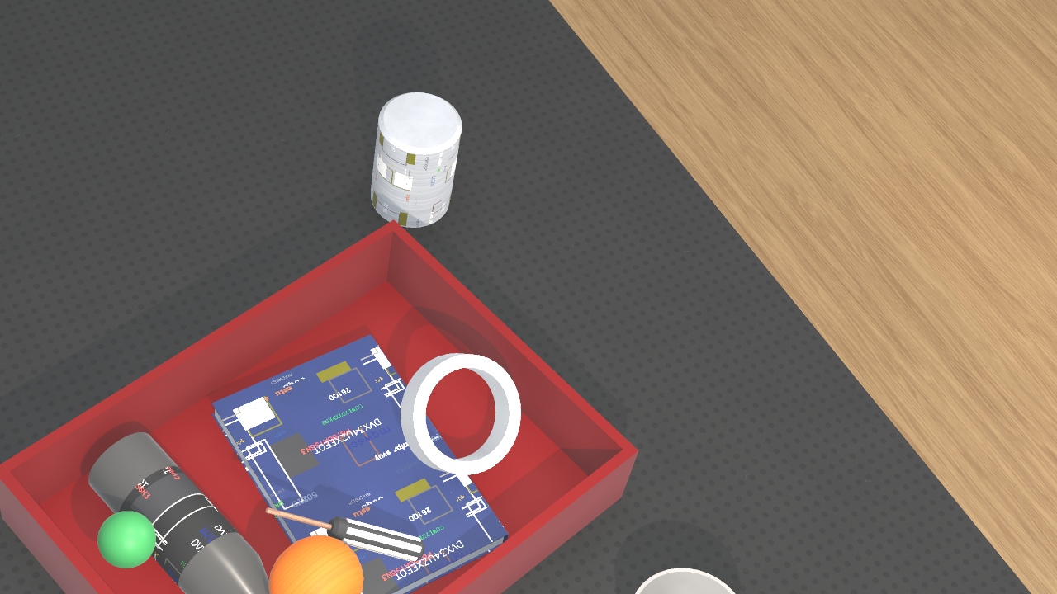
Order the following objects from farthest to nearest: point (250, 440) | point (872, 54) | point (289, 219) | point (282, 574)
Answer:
point (872, 54)
point (289, 219)
point (250, 440)
point (282, 574)

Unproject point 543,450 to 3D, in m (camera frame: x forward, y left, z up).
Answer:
(1.448, -0.013, -0.130)

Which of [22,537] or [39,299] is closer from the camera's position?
[22,537]

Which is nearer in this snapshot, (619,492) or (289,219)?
(619,492)

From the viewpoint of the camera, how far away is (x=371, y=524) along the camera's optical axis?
4.471 ft

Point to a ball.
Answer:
(126, 539)

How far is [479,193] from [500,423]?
288 millimetres

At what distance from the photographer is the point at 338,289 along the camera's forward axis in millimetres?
1475

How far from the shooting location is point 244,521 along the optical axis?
1.368 meters

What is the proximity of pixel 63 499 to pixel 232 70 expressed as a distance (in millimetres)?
494

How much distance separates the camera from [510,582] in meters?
1.365

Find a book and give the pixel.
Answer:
(356, 464)

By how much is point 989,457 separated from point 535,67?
1.074 metres

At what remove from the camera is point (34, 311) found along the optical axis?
4.797 ft

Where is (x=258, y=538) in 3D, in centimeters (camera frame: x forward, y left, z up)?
(136.1, 21.5, -19.2)

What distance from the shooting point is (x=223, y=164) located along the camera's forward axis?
158.8 centimetres

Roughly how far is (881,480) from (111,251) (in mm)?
704

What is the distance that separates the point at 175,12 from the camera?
1696 mm

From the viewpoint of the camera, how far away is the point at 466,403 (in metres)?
1.466
